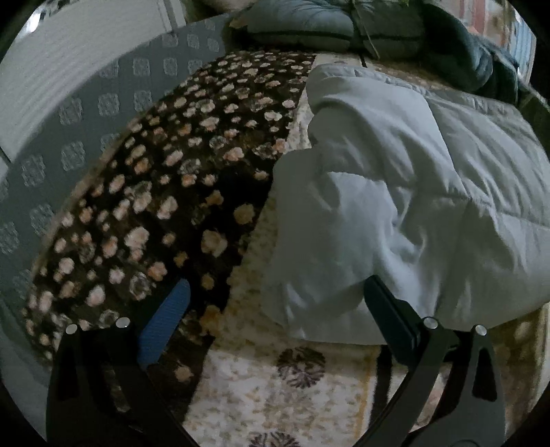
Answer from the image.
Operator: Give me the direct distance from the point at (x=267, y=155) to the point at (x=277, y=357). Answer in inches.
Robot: Approx. 12.1 inches.
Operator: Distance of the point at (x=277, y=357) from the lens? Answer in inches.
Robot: Approx. 7.8 inches.
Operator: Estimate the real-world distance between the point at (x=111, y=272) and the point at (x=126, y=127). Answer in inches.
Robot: Approx. 17.6 inches.
